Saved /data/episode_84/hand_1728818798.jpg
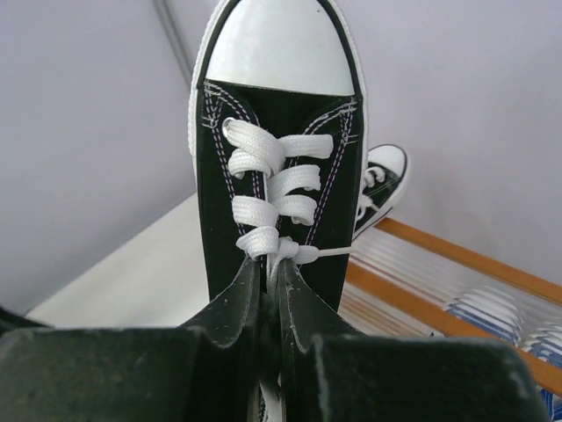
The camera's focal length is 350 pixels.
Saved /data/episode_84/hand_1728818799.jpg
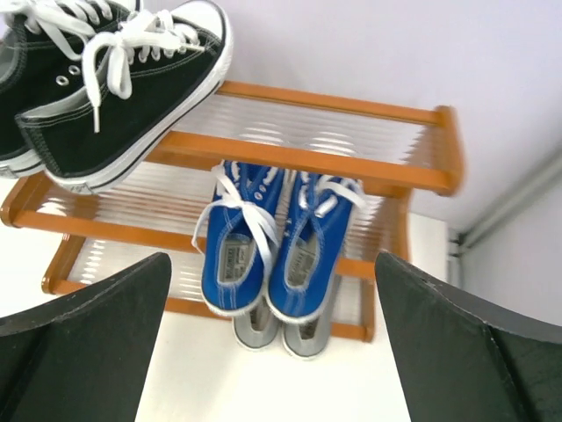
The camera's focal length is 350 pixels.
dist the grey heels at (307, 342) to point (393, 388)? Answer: 6.9 in
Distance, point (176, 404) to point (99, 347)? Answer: 17.3 in
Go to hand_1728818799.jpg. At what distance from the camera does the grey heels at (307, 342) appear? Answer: 16.6 in
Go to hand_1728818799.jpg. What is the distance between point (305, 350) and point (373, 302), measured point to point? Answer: 5.5 in
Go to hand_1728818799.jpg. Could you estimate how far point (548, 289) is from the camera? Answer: 17.5 in
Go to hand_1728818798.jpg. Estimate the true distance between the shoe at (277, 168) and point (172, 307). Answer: 26.8 in
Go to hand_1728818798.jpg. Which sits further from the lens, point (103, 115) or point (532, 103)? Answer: Point (103, 115)
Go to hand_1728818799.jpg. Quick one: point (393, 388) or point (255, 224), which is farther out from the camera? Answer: Point (393, 388)
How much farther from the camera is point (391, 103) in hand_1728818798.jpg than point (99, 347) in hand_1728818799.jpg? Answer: 15.6 in
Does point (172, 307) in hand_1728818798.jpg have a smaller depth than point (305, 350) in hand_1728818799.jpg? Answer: No
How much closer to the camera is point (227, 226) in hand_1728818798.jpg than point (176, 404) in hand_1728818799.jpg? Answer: 12.3 in
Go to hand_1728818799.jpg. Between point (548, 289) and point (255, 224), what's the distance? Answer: 15.6 in
